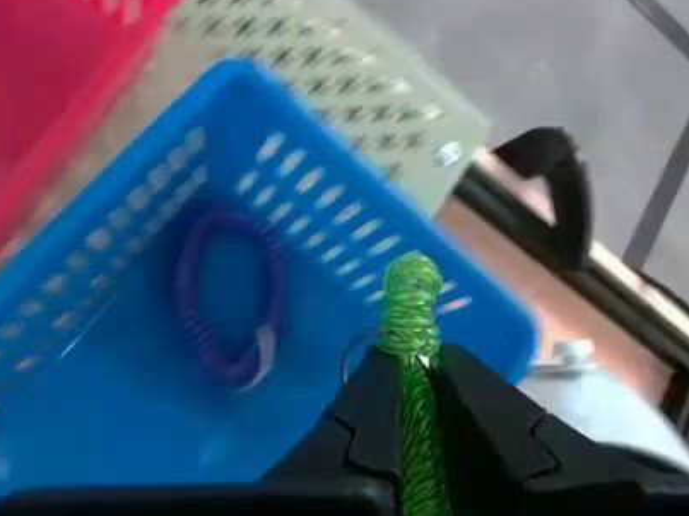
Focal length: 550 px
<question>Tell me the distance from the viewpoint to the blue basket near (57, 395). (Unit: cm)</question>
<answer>It's roughly 15.3 cm from the lens.</answer>
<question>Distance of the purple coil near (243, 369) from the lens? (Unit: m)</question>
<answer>I'd say 0.169 m.</answer>
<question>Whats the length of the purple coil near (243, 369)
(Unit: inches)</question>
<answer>It's 2.1 in long.</answer>
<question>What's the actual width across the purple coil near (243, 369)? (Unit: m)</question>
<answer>roughly 0.032 m</answer>
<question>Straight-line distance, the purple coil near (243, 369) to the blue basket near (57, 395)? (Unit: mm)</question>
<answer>They're about 52 mm apart.</answer>
